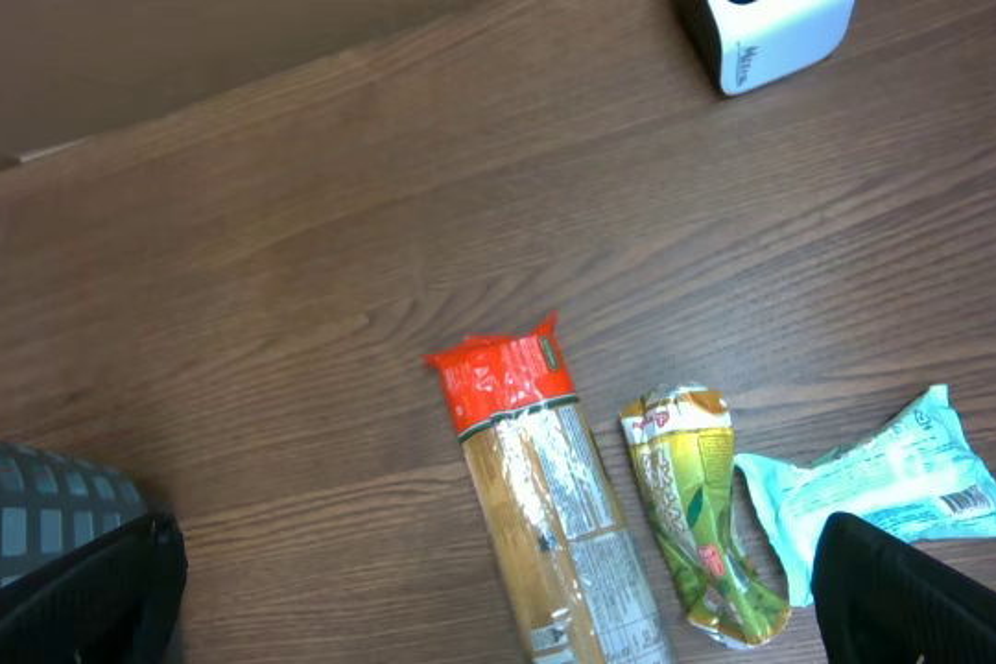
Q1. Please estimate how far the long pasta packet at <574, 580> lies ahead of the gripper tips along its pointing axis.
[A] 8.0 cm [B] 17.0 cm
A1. B

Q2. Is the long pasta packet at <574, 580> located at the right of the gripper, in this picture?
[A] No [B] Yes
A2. B

